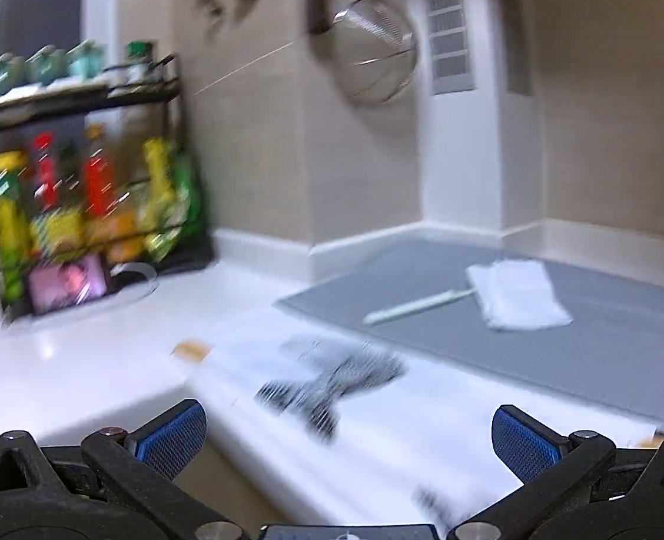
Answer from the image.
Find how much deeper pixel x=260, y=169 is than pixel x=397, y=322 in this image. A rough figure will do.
Approximately 201 mm
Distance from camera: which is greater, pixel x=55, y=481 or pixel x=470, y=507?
Pixel x=470, y=507
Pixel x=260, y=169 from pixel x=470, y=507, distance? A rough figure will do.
Approximately 563 mm
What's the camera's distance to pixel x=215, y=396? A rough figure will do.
Approximately 332 mm
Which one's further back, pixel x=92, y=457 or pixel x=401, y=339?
Pixel x=401, y=339
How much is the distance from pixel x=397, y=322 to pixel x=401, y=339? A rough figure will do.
Approximately 44 mm
